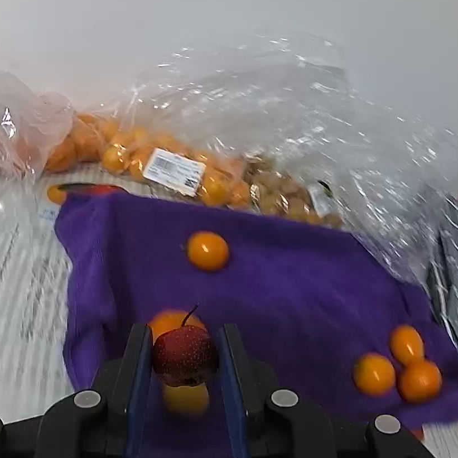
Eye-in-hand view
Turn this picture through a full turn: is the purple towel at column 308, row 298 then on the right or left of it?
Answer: right
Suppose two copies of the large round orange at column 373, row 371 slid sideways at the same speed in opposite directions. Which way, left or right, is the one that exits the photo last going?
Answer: left
